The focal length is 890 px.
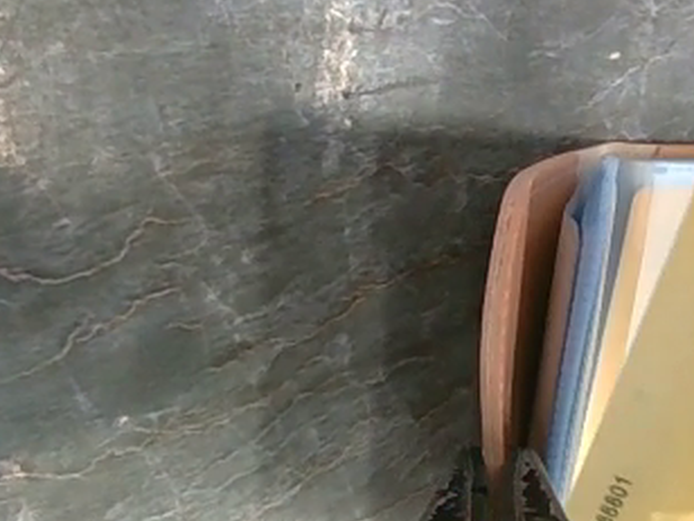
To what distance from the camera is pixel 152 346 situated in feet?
0.476

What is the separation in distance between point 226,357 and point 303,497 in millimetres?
37

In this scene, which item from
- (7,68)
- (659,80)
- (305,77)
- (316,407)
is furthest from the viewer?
(659,80)

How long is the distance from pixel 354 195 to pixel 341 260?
1.2cm

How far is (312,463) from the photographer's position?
17.2 centimetres

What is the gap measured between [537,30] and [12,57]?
9.5 cm

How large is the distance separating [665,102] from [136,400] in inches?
5.38

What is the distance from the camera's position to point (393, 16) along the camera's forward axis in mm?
153

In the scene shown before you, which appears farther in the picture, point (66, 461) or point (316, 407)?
point (316, 407)

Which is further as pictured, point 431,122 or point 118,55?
point 431,122

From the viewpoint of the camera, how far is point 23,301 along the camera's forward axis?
5.19 inches

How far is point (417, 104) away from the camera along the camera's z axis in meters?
0.162

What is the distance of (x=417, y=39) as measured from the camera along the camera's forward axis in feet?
0.518

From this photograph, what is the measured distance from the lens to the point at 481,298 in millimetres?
187

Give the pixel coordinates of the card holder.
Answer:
[512,312]

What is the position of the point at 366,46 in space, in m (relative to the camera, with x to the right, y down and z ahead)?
(0.004, -0.035, 0.152)

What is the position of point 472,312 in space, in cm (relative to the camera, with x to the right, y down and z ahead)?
(2.7, 1.1, 18.6)

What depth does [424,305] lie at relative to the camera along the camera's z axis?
6.97 inches
